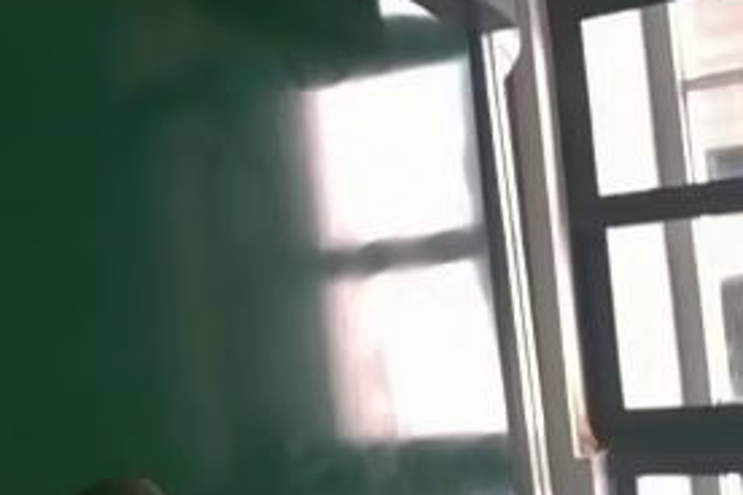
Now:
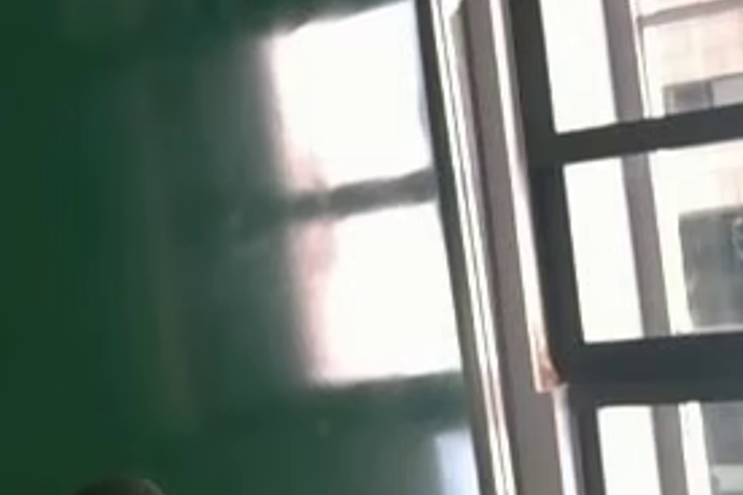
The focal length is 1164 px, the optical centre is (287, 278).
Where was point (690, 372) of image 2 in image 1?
[731, 443]
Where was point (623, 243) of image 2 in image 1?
[664, 308]
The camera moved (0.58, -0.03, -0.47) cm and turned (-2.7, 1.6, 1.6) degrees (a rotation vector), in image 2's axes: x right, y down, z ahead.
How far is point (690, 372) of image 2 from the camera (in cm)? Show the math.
In image 1: (731, 443)
Lens distortion: small
With the camera's turn undone = (731, 443) rotated by (2.7, -1.6, -1.6) degrees = (696, 374)
Parallax in x = 696 − 690 = 6 px, too small to triangulate
Estimated depth ≈ 262.6 cm
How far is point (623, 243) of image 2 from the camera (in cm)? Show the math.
In image 1: (664, 308)
Lens distortion: small
With the camera's turn undone = (664, 308) rotated by (2.7, -1.6, -1.6) degrees = (628, 243)
Parallax in x = 628 − 623 = 5 px, too small to triangulate
Estimated depth ≈ 306.7 cm
